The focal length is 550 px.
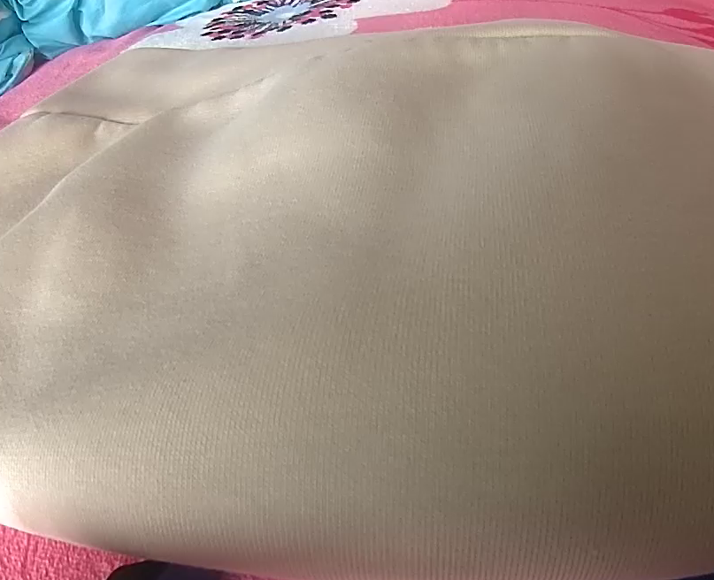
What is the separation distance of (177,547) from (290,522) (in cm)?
2.1

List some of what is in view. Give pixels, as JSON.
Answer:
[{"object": "cream garment", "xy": [444, 293]}]

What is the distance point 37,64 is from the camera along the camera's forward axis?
0.413m

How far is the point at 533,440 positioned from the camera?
0.069m

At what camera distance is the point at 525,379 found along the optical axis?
7.5 cm

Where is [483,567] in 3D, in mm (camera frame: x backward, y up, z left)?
(-64, -36, -16)

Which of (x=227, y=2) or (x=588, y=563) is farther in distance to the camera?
(x=227, y=2)

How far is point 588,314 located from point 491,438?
0.026 metres

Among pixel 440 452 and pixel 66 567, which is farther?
pixel 66 567

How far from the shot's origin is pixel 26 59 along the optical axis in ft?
1.295

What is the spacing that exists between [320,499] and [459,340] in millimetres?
31

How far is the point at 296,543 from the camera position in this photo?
7.0 centimetres

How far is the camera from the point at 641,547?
2.38 inches

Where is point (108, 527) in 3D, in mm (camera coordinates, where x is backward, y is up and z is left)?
(-77, -36, 42)

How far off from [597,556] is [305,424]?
45 mm

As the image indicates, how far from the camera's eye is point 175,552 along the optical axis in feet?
0.249

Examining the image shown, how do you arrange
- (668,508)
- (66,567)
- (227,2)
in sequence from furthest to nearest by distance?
1. (227,2)
2. (66,567)
3. (668,508)

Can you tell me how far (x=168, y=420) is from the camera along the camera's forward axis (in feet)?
0.264
